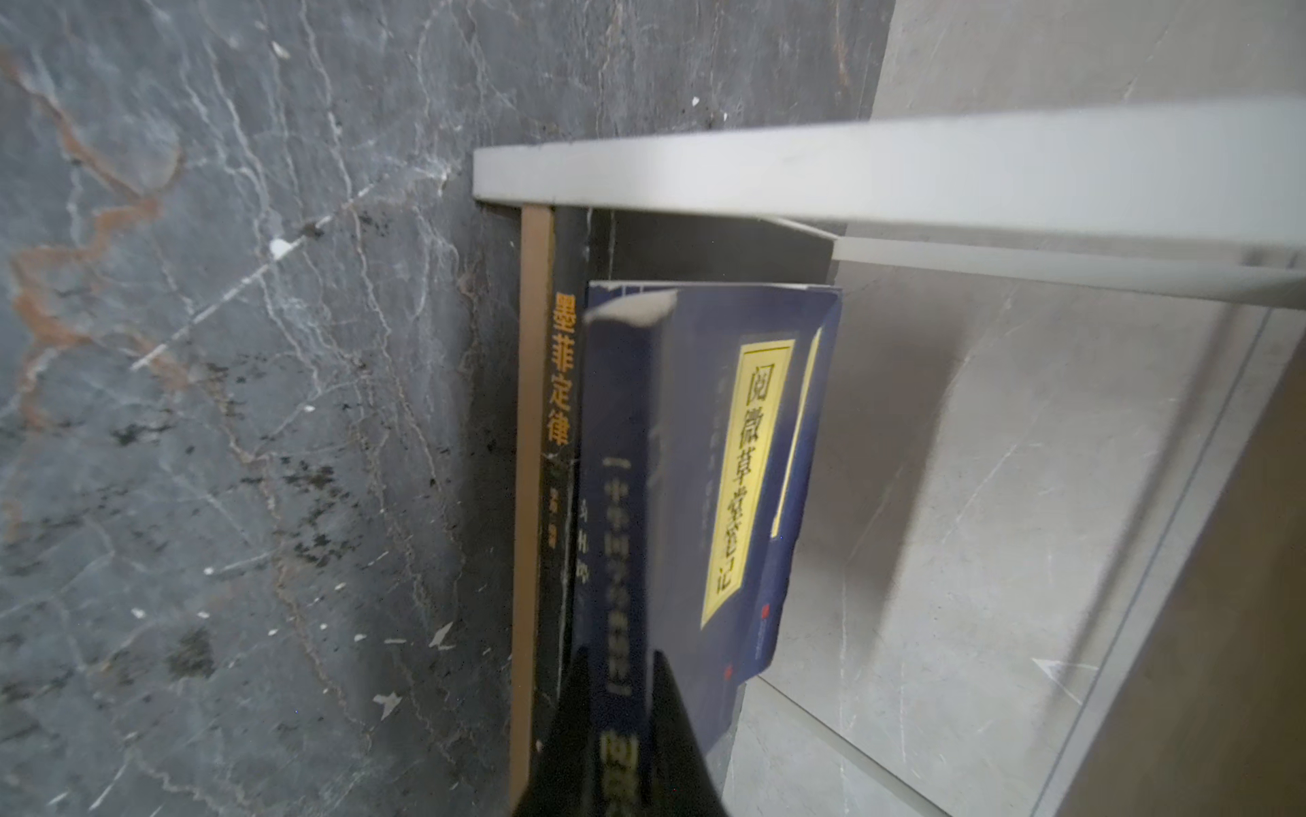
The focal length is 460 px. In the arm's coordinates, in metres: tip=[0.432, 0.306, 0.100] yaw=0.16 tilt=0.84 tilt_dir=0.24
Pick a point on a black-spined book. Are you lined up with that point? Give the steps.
Black-spined book: at (562, 395)
Where the gripper would land if it went straight down: (416, 503)
Error right in the picture ≈ 0.023 m
Error up in the picture ≈ 0.039 m
Picture right, in the arm's axes = (cos(yaw), sin(yaw)) = (cos(0.16), sin(0.16)) = (0.987, 0.159)
Picture up, in the arm's axes = (-sin(yaw), cos(yaw)) = (-0.159, 0.987)
Move = error right × picture right + error up × picture up = 0.023 × (0.987, 0.159) + 0.039 × (-0.159, 0.987) = (0.017, 0.042) m
Goal = tip + move = (0.432, 0.306) + (0.017, 0.042) = (0.449, 0.348) m
Distance to move = √(0.017² + 0.042²) = 0.045 m
Lined up (within 0.02 m)? 0.045 ≥ 0.02, so no
